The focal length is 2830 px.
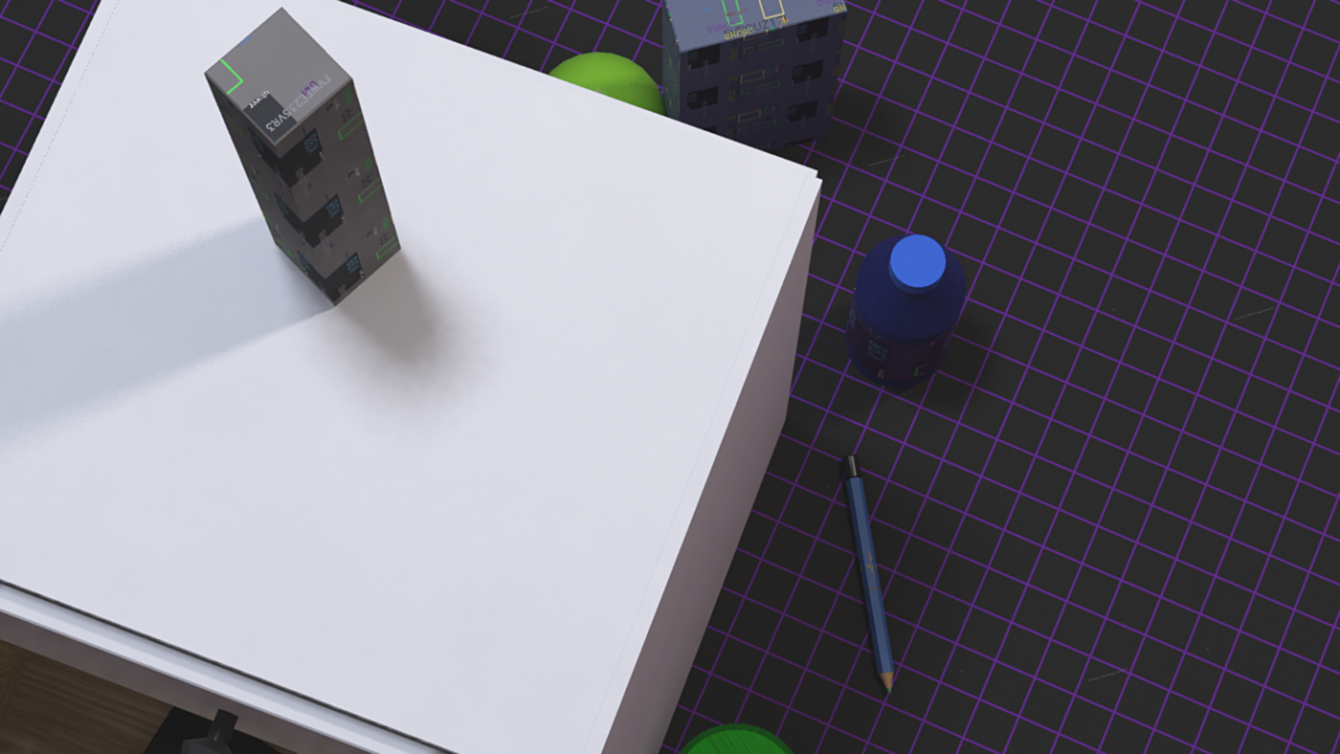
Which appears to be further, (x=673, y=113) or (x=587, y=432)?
(x=673, y=113)

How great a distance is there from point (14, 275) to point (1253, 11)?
829 millimetres

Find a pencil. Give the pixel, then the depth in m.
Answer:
[868,569], 1.638 m

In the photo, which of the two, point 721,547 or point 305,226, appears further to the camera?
point 721,547

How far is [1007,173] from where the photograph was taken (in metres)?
1.71

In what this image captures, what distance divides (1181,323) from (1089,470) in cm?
10.7

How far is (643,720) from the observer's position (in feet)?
4.57

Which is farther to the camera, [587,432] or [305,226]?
[587,432]

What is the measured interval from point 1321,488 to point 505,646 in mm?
637

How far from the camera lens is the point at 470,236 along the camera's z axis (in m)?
1.27

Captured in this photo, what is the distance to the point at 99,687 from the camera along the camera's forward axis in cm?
148.1

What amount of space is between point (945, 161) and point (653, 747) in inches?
16.22

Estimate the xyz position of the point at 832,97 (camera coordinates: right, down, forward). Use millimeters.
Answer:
(95, -164, 1657)

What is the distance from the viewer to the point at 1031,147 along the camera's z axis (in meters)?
1.72

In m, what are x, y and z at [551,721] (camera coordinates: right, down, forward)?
(-0.050, 0.147, 1.206)

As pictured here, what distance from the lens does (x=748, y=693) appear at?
1627 mm

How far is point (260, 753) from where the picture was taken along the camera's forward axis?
146.3 centimetres

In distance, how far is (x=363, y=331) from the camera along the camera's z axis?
125.4 centimetres

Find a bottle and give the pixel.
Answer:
(904, 310)
